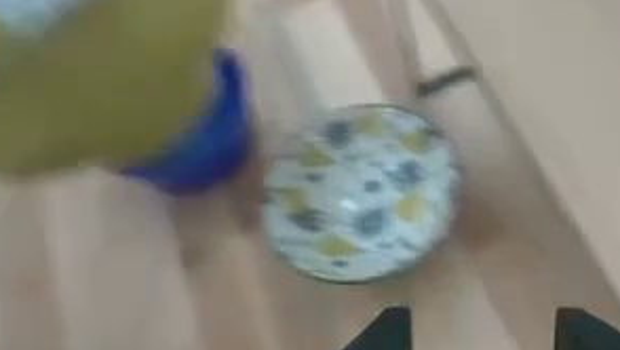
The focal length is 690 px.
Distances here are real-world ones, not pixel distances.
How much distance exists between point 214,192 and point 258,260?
0.225 feet

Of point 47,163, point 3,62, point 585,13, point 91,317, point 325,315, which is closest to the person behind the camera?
point 3,62

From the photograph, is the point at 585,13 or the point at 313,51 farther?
the point at 313,51

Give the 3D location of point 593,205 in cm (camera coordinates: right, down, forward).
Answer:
(11.1, 1.2, 25.4)

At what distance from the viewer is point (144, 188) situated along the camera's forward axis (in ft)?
1.719

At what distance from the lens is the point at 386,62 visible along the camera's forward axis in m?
0.521

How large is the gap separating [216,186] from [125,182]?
0.243 ft

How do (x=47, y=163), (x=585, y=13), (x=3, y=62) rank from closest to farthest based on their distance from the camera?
(x=3, y=62)
(x=47, y=163)
(x=585, y=13)

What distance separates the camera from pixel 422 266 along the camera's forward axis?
42.3 centimetres

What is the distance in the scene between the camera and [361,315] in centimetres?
42.0

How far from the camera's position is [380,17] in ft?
1.792

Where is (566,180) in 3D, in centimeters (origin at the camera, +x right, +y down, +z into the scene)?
(10.3, 0.2, 26.4)

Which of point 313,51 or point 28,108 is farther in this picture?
point 313,51

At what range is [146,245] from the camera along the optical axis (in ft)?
1.631

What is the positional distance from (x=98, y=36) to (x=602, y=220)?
7.59 inches

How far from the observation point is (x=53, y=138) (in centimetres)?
26.1

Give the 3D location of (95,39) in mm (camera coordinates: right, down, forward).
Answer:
(-70, -45, 247)

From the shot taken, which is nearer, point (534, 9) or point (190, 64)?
point (190, 64)

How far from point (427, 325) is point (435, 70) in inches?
7.73

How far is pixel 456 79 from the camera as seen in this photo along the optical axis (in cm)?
49.2

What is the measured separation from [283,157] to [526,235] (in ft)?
0.520

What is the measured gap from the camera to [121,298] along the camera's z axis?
1.573 feet

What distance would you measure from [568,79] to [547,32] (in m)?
0.029
